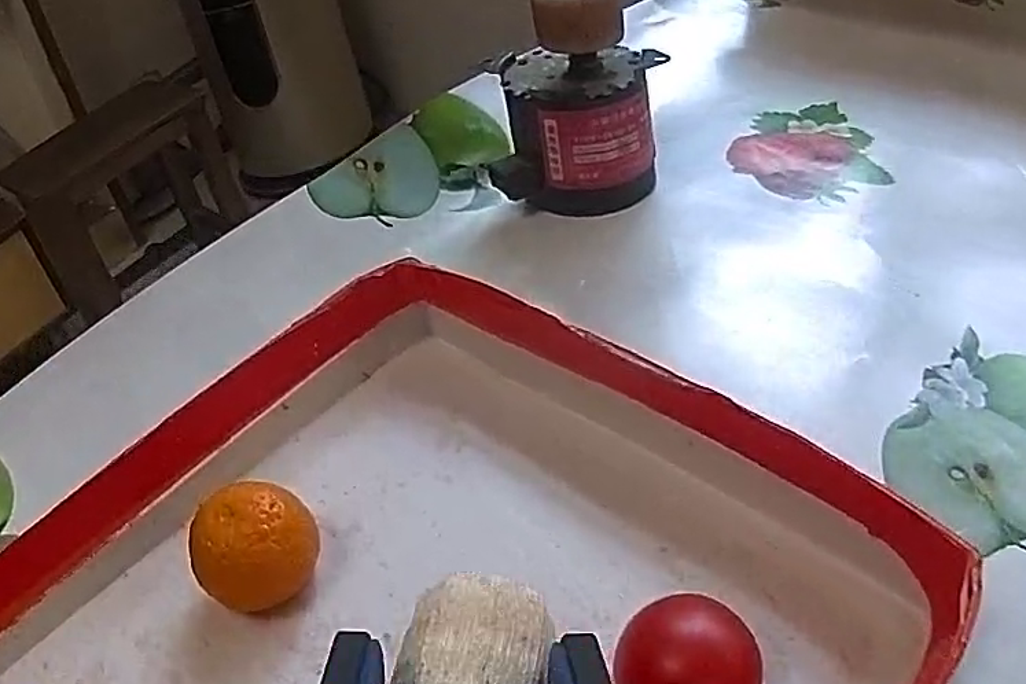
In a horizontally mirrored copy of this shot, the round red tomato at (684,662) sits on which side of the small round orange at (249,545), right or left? left
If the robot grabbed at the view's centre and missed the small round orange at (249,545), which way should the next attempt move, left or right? left
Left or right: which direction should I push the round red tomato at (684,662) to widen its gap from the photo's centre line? right
